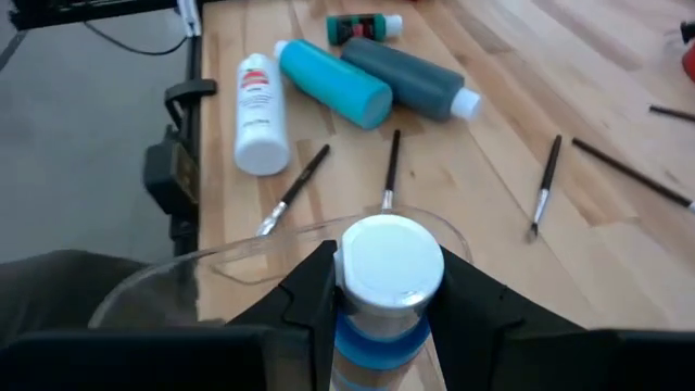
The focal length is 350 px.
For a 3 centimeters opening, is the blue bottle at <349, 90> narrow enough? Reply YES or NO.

NO

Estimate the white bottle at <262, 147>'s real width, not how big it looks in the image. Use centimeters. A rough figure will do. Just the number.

4

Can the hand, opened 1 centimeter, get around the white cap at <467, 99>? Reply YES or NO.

NO

